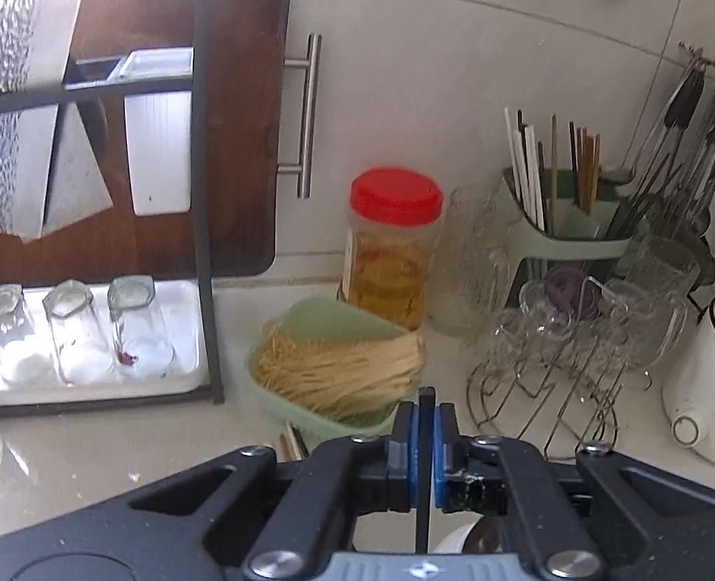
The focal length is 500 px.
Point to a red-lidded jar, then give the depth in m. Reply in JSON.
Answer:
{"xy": [394, 250], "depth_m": 0.489}

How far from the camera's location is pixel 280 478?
9.5 centimetres

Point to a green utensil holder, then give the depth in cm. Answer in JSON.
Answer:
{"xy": [568, 233], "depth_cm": 54.4}

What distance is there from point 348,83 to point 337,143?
0.065m

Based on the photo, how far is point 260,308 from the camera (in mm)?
574

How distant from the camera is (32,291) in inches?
16.61

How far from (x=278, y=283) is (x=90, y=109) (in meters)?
0.342

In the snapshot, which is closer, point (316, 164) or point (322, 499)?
point (322, 499)

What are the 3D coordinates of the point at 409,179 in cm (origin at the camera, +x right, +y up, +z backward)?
(5.2, 11.4, -50.5)

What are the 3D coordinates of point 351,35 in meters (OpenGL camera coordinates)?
(-0.012, 0.244, -0.439)

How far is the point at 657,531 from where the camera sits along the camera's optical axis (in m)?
0.058

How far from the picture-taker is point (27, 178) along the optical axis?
296mm

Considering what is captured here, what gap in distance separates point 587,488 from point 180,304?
0.511m

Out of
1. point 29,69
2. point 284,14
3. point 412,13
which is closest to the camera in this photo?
point 29,69

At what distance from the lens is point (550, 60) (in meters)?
0.494

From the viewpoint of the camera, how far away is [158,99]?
0.942ft

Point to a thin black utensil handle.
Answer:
(424, 481)

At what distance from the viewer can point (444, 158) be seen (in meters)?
0.549

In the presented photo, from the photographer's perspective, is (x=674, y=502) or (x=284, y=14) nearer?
(x=674, y=502)

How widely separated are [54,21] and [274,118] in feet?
0.745
